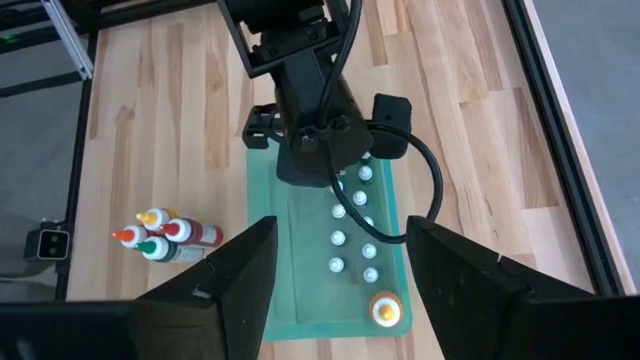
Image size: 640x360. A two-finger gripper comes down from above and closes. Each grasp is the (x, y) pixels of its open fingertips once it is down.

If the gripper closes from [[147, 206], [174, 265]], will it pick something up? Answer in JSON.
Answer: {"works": true}

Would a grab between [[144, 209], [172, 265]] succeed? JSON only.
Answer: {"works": true}

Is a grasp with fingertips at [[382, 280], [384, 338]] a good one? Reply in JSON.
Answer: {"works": true}

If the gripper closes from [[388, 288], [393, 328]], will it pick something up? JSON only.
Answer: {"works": true}

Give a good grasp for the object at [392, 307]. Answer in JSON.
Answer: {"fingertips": [[361, 310], [408, 307]]}

